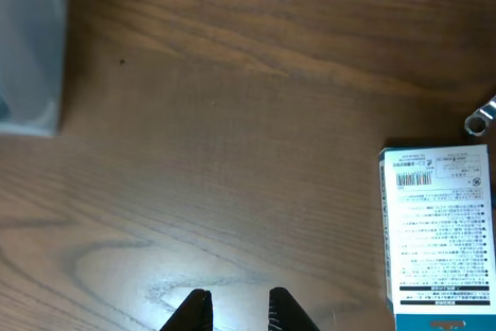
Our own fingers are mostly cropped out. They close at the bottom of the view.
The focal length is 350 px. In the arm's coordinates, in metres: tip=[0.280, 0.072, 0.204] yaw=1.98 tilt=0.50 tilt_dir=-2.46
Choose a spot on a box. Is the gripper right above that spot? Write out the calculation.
Box: at (436, 190)
Where the gripper would land: (270, 241)
Gap right in the picture ≈ 0.131 m
Gap up in the picture ≈ 0.045 m
Picture right, in the arm's axes = (cos(yaw), sin(yaw)) = (cos(1.98), sin(1.98)) = (-0.398, 0.917)
Picture up, in the arm's axes = (-sin(yaw), cos(yaw)) = (-0.917, -0.398)
Move = gap right × picture right + gap up × picture up = 0.131 × (-0.398, 0.917) + 0.045 × (-0.917, -0.398) = (-0.093, 0.102) m
Target = tip + move = (0.280, 0.072) + (-0.093, 0.102) = (0.187, 0.174) m
Length of the move = √((-0.093)² + 0.102²) = 0.138 m
Lined up (within 0.02 m)? 0.138 ≥ 0.02, so no
